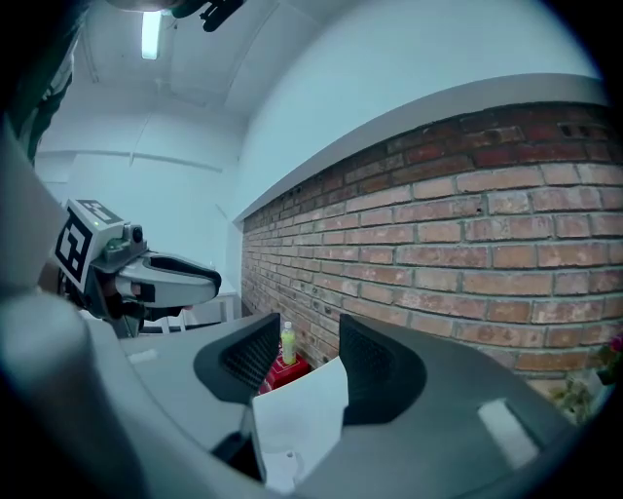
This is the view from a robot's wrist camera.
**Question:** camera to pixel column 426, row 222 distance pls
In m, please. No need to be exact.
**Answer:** 0.32 m, roughly.

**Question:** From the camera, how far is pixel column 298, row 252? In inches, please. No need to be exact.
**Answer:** Depth: 30 in.

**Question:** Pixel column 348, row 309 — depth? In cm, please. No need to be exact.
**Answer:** 49 cm from the camera.

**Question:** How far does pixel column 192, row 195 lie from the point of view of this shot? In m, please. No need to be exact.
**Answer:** Looks like 1.41 m.

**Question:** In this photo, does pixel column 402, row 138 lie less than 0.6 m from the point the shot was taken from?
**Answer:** yes

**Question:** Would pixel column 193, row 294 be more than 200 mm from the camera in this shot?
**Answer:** no

